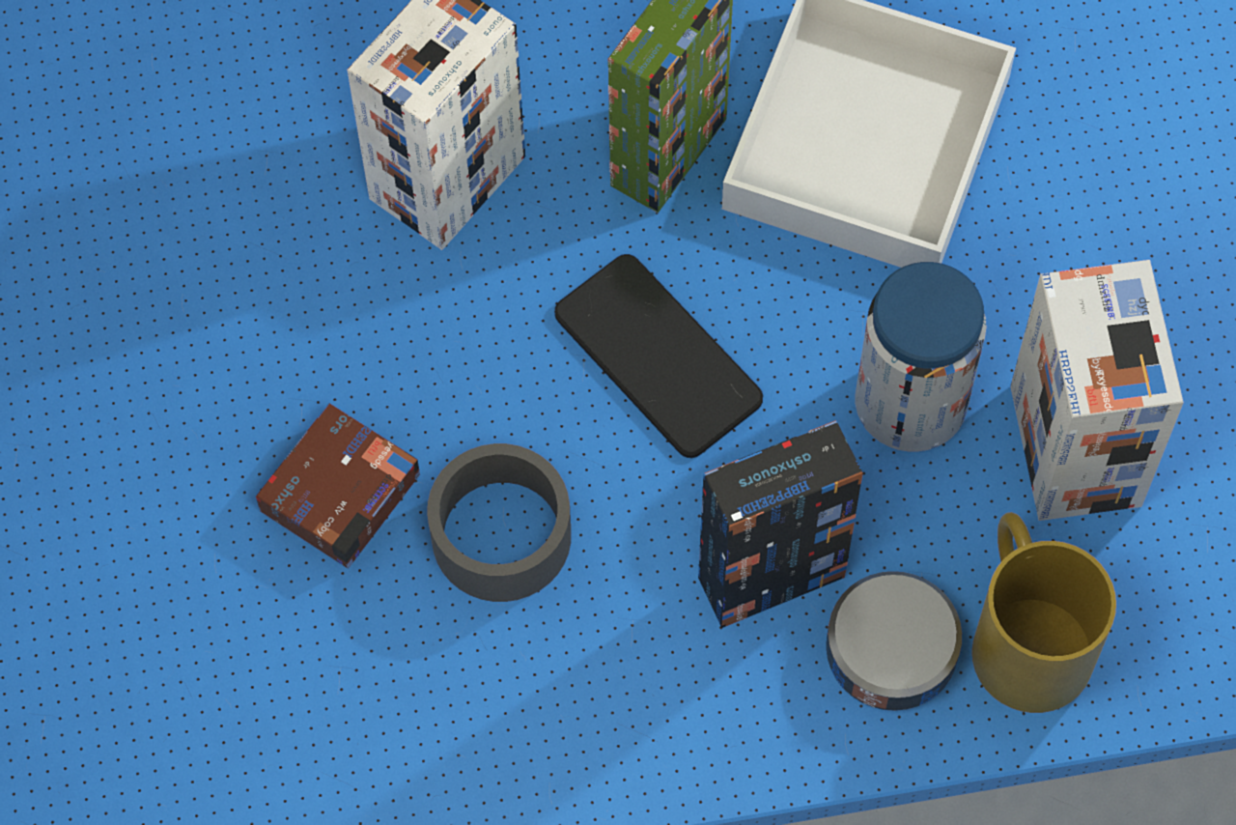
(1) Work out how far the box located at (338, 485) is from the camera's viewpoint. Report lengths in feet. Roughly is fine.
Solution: I'd say 7ft.
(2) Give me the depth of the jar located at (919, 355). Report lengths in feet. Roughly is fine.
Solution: It's about 6ft away.
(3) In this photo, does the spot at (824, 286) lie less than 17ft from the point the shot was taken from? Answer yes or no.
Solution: yes
